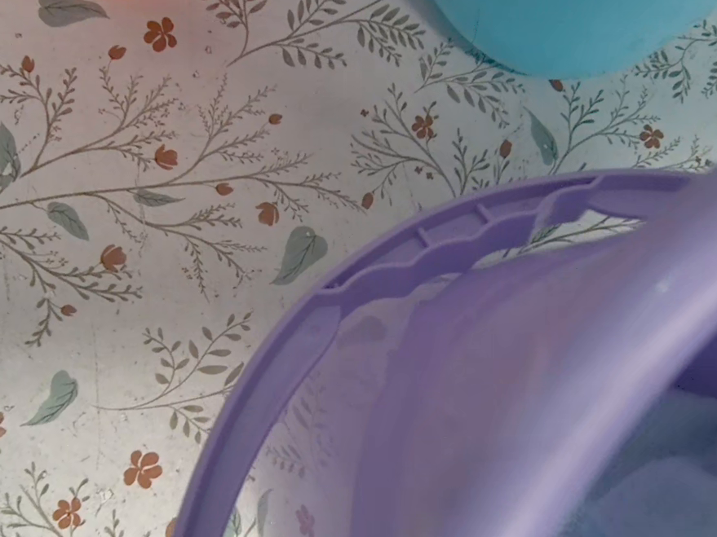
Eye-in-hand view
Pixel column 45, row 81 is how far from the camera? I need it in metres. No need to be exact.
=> 0.26 metres
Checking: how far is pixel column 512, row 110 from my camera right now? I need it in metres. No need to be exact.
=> 0.32 metres
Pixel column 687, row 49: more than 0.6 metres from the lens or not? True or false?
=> false
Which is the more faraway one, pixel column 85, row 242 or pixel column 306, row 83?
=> pixel column 306, row 83
